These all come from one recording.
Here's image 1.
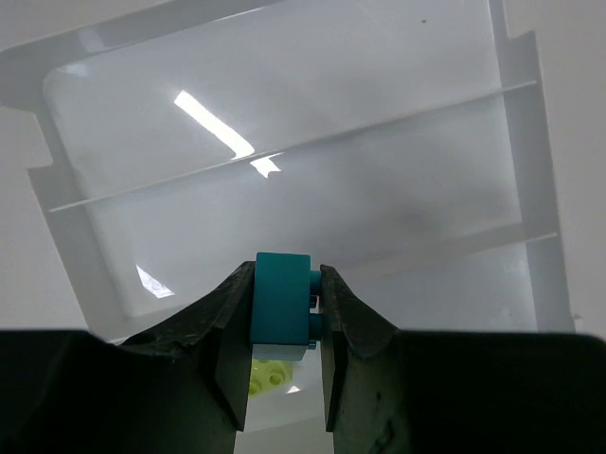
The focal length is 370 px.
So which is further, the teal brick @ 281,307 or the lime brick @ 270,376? The lime brick, it's more distant.
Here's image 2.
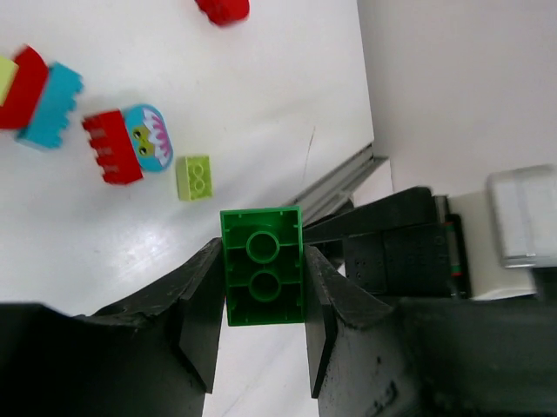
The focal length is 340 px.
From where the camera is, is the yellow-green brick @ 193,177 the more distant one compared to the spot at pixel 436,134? nope
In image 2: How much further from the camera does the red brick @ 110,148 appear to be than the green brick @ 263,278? 0.143 m farther.
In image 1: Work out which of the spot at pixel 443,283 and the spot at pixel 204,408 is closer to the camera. the spot at pixel 204,408
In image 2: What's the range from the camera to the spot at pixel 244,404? Maybe 0.491 m.
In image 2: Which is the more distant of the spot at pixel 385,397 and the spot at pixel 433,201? The spot at pixel 433,201 is farther.
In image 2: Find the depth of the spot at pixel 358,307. I'd say 0.078 m.
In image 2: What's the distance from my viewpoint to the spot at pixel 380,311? Close to 0.075 m.
